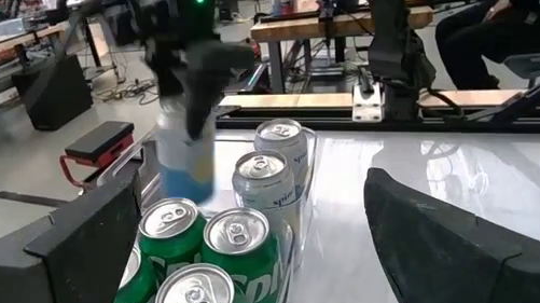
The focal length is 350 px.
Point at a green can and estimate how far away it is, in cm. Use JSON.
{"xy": [239, 239], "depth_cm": 27.4}
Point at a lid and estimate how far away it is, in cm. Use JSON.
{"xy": [170, 216], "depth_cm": 31.1}
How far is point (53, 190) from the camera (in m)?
2.349
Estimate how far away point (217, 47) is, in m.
0.294
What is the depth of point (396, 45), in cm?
54.4
